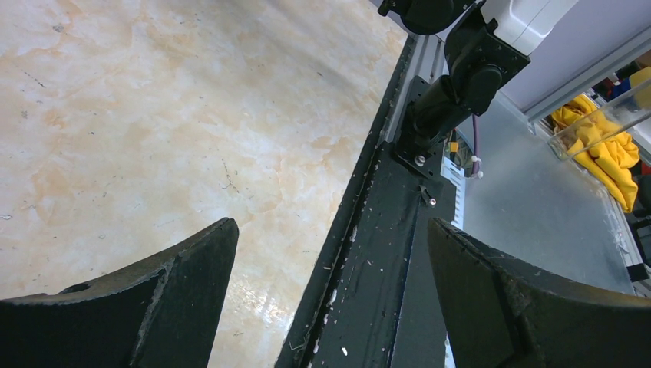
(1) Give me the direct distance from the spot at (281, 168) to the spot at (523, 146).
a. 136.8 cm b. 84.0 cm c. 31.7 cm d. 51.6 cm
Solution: d.
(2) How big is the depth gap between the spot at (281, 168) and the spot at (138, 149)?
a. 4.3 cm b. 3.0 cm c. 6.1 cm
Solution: c.
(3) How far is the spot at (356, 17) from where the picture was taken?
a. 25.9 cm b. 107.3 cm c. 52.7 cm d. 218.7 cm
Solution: c.
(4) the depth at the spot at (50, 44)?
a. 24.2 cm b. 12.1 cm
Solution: a.
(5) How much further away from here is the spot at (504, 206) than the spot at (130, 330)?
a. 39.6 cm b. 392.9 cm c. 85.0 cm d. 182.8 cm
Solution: a.
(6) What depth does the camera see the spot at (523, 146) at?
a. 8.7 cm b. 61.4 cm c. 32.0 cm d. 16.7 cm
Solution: b.
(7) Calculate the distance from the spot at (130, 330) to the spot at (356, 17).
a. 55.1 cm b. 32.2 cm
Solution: a.
